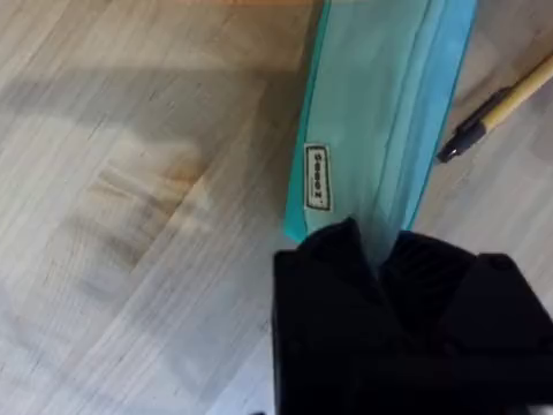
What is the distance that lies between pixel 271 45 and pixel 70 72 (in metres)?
0.112

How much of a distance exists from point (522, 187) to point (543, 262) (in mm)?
60

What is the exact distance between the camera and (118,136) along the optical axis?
0.762ft

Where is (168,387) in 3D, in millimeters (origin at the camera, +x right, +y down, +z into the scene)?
(-67, 112, 258)

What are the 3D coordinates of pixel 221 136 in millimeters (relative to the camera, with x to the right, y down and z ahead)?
(-32, -42, 246)

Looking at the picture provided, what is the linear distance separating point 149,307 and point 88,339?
3.9 cm

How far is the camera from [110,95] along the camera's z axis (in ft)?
0.751

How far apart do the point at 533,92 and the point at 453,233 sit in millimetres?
110

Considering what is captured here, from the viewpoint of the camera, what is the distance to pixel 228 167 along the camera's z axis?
0.249m

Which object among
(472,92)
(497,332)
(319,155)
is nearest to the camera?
(497,332)

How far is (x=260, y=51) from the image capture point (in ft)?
0.802

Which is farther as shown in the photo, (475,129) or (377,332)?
(475,129)

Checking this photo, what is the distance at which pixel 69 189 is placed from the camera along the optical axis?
230 mm

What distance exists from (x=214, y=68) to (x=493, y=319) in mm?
192

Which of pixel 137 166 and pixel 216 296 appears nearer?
pixel 137 166

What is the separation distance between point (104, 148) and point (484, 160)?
244 mm

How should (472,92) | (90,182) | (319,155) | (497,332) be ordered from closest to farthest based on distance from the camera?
1. (497,332)
2. (319,155)
3. (90,182)
4. (472,92)

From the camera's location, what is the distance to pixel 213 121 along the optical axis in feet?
0.798

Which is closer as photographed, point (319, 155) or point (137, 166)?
point (319, 155)

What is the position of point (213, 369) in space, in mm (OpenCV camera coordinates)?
(-40, 102, 263)

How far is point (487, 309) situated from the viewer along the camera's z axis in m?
0.113

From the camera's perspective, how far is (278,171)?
0.840 ft

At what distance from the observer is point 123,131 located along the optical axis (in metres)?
0.233
